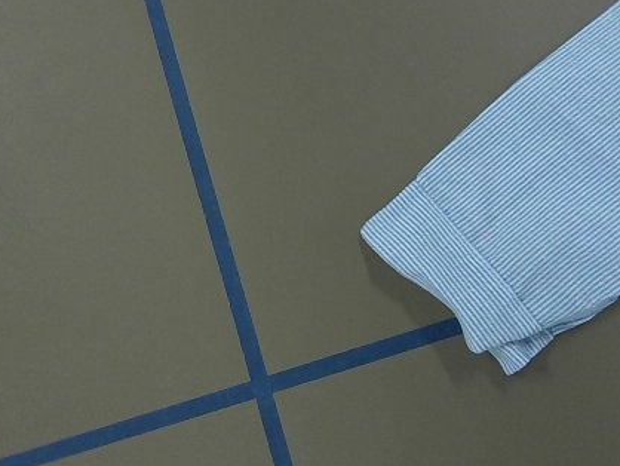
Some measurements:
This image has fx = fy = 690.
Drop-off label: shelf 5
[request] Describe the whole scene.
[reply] A sleeve of a blue and white striped garment reaches in from the right over a plain grey-brown surface. Two dark blue lines cross on the surface, and the end of the sleeve covers part of one of them. The rest of the surface is bare.
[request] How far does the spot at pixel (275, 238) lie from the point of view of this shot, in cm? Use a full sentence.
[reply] From the look of it, the spot at pixel (275, 238) is 40.3 cm from the camera.
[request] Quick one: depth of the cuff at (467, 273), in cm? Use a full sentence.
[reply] The z-distance from the camera to the cuff at (467, 273) is 37.6 cm.
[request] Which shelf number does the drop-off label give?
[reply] The label gives shelf 5.
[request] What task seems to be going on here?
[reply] Possibly handling or folding a garment.
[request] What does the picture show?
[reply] It shows the end of a striped sleeve lying on a grey-brown surface marked with crossing blue lines.
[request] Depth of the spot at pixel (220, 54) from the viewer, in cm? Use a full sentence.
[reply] In this image, the depth of the spot at pixel (220, 54) is roughly 41.6 cm.
